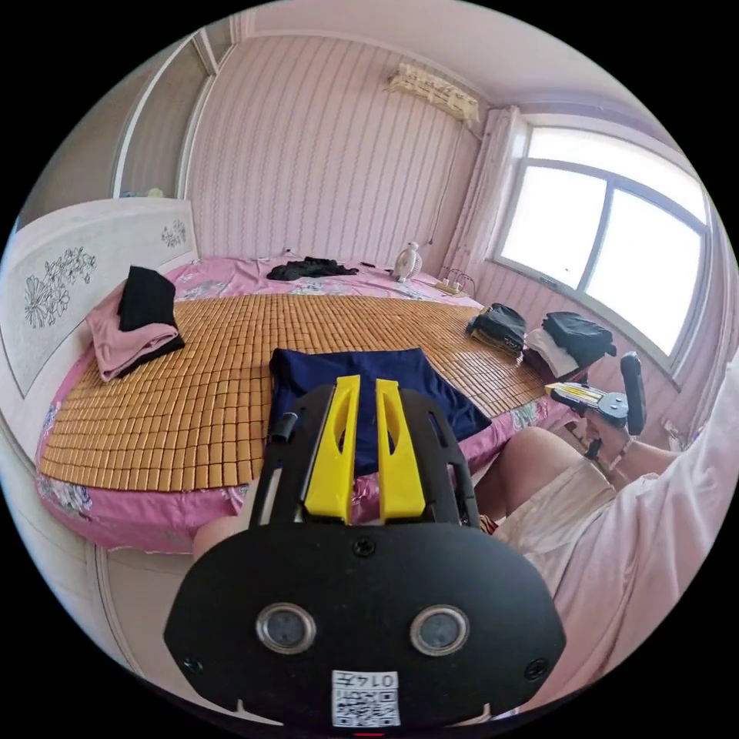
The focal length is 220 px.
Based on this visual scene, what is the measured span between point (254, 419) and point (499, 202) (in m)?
3.213

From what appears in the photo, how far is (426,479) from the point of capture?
6.9 cm

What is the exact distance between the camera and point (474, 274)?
2.445 metres

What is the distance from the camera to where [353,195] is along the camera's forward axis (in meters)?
1.862

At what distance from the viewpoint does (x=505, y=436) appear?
0.596m

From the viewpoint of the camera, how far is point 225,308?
878 mm

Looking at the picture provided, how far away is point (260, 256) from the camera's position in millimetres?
1927

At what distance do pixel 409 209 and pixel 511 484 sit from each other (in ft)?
9.409

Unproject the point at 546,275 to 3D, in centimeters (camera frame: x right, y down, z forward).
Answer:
(187.7, -107.8, 171.3)

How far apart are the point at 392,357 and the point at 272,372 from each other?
0.398m

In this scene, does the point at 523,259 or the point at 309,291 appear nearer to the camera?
the point at 309,291

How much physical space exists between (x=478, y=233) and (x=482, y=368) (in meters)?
2.322

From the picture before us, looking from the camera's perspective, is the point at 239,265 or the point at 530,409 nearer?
the point at 530,409

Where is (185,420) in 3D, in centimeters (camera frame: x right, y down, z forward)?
(-44.4, 10.6, 39.9)

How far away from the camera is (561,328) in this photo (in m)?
0.771

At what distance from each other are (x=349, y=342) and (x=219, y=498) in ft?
2.152

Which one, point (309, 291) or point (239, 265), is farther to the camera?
point (239, 265)

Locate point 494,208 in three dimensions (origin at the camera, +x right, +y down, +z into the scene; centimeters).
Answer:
(150.8, -204.3, 192.3)

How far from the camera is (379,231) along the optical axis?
2.258 meters

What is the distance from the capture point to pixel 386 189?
6.294 ft

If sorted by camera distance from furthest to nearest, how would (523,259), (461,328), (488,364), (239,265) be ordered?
(523,259)
(239,265)
(461,328)
(488,364)

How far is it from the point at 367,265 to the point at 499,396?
193.7 centimetres

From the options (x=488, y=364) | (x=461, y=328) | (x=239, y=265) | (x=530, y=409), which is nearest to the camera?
(x=530, y=409)
